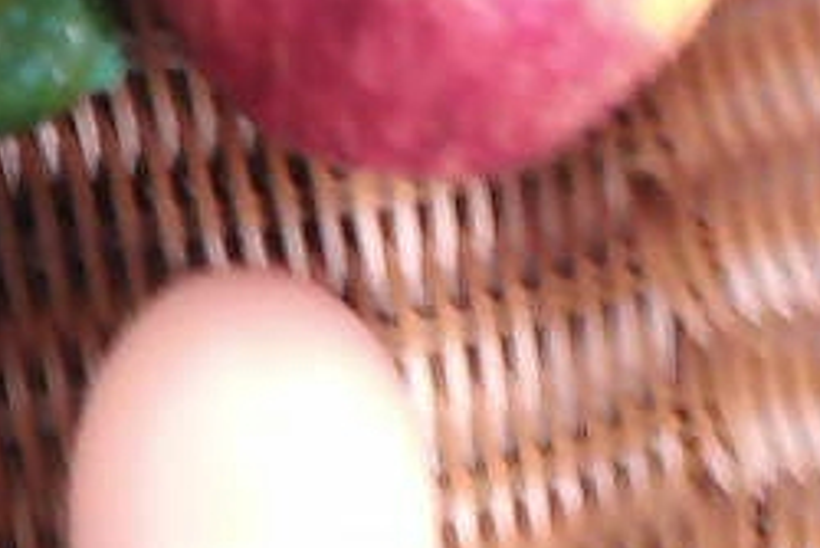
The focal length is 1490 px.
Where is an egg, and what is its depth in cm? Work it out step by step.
Location: (257, 526)
Endpoints: (70, 528), (437, 528)
Size in the image = 437 - 70 = 367 px
True size ≈ 4.2 cm
Distance from the camera = focal length · true size / size in the image = 1490 · 4.2 / 367 = 17.1 cm
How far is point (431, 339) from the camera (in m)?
0.207
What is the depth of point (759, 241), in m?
0.196
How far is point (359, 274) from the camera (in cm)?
20.6
